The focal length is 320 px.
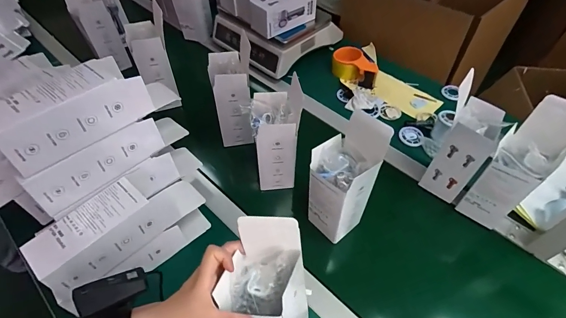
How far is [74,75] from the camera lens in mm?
450

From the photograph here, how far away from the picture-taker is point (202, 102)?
139.3 cm

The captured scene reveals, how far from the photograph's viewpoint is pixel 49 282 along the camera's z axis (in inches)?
16.26

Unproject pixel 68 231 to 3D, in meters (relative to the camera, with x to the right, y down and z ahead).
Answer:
(-0.302, 0.102, 0.448)

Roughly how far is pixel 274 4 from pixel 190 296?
2.197 feet

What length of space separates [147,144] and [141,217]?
121mm

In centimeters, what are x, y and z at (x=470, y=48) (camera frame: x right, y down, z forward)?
(47.2, -27.8, 79.8)

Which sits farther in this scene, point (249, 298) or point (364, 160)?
point (364, 160)

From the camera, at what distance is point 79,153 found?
447 mm

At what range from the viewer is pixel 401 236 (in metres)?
0.708

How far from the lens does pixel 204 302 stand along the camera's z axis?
343 millimetres

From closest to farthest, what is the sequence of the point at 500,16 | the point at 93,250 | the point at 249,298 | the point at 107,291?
the point at 107,291 → the point at 249,298 → the point at 93,250 → the point at 500,16

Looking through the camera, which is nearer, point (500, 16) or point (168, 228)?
point (168, 228)

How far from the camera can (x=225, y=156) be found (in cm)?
81.5

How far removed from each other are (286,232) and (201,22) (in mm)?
836

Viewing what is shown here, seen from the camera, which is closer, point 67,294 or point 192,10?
point 67,294

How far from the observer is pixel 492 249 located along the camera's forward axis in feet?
2.071

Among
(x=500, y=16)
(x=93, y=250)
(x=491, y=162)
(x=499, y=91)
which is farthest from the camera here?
(x=499, y=91)

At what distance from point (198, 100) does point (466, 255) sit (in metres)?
1.138

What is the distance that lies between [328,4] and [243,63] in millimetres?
511

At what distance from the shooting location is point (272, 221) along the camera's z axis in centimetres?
34.5

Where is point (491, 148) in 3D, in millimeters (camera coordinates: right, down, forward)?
(331, -17, 502)

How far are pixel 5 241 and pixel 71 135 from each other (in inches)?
43.76
